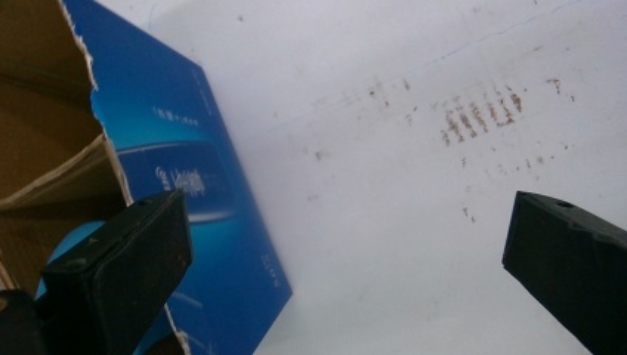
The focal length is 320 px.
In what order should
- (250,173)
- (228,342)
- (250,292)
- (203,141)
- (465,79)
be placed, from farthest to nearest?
1. (250,173)
2. (465,79)
3. (203,141)
4. (250,292)
5. (228,342)

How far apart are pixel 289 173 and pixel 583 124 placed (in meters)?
0.26

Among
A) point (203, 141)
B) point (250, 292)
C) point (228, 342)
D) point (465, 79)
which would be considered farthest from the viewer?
point (465, 79)

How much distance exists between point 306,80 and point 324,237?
0.15 m

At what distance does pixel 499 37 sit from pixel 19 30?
35.3cm

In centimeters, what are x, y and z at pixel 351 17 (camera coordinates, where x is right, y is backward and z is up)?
(3.6, -29.8, 15.0)

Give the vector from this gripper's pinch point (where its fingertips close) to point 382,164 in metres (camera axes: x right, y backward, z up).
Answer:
(0.054, -0.186, 0.018)

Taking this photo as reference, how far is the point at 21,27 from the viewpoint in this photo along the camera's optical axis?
194mm

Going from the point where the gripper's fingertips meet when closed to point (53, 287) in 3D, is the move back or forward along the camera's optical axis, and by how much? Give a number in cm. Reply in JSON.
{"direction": "back", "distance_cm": 5.9}

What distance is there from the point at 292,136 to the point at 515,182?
0.675 feet

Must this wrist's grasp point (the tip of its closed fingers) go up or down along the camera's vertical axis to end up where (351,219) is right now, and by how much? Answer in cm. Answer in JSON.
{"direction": "down", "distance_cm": 3.4}

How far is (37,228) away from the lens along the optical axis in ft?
0.68

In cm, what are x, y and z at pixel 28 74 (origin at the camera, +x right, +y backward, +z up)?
(-20.6, -23.1, 7.5)

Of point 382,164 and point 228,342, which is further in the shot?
point 382,164

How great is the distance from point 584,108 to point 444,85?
0.12 metres

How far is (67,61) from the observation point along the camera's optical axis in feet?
0.77

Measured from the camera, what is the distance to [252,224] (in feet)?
0.95

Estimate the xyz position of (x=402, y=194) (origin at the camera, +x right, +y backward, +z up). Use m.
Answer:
(0.084, -0.297, -0.016)

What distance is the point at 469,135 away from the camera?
285mm

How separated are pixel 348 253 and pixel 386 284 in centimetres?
4.6

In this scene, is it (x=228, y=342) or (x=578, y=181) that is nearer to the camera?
(x=228, y=342)

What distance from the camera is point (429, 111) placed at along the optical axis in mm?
289

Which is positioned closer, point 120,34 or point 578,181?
point 120,34

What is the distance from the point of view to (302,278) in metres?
0.32

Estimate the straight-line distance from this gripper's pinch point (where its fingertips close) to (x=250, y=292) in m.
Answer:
0.16

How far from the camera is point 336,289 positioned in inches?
12.26

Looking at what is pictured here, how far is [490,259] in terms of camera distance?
286 mm
